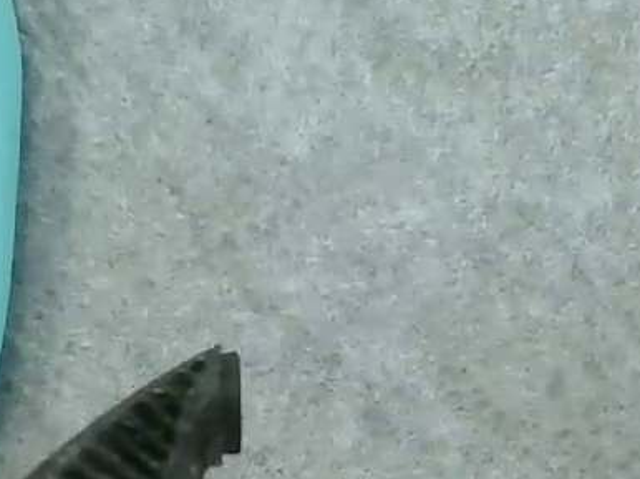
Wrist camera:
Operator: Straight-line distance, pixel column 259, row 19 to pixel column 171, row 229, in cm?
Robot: about 6.1 cm
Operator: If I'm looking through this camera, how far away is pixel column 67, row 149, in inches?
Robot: about 7.9 in
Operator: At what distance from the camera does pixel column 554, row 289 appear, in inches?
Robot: about 8.7 in
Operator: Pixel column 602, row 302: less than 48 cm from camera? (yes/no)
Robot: yes
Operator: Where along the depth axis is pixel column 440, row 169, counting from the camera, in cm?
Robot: about 21.3 cm
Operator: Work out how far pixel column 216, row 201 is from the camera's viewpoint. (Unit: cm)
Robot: about 20.7 cm
